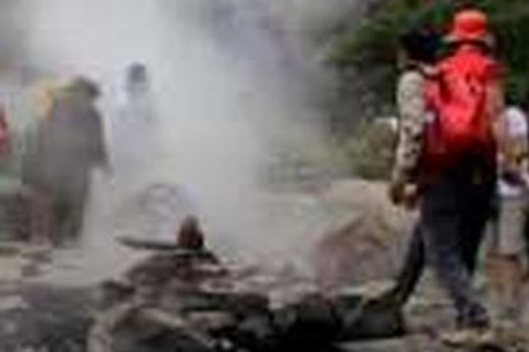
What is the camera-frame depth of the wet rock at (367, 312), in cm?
1014.1
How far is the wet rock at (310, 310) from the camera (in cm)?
991.4
